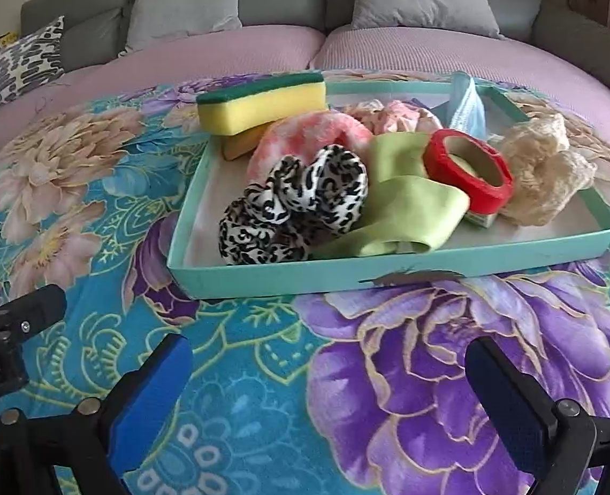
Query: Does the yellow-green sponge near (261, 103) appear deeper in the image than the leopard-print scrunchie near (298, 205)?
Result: Yep
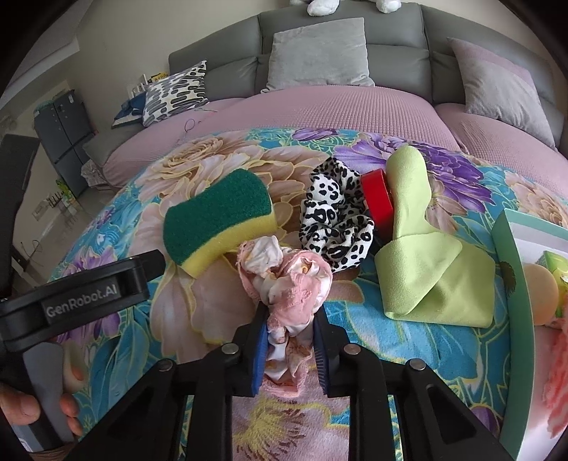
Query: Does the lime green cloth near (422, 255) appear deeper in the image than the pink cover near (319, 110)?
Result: Nope
